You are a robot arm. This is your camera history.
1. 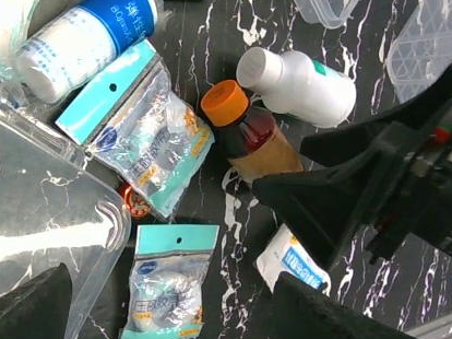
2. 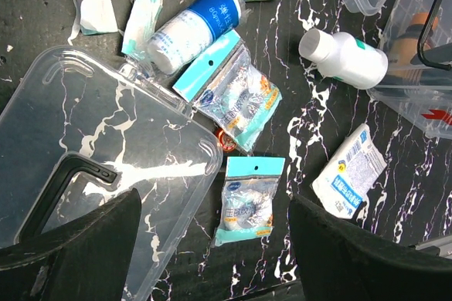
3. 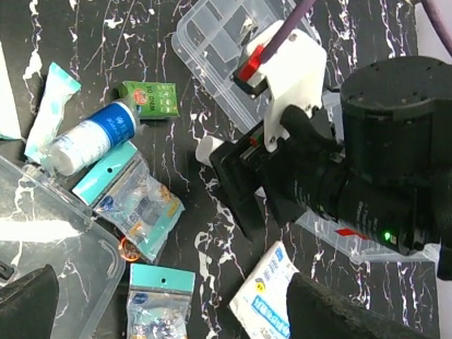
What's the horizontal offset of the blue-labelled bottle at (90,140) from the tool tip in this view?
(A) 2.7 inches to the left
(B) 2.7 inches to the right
A
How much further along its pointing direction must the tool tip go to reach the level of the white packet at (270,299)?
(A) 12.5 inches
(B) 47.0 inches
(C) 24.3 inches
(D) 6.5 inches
D
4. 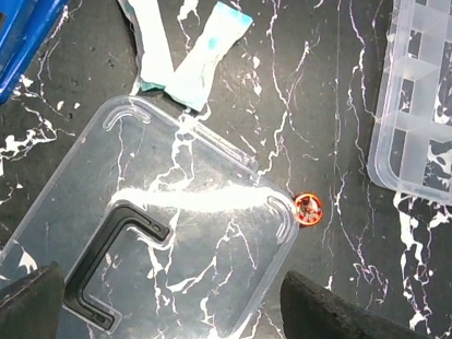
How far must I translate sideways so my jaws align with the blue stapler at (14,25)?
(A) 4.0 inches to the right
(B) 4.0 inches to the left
B
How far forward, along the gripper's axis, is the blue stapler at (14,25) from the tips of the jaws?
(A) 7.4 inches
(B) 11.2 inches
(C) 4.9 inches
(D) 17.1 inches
A
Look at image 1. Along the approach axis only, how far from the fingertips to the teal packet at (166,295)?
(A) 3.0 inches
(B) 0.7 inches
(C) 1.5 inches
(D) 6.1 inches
A
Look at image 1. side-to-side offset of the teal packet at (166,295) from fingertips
0.2 inches to the left
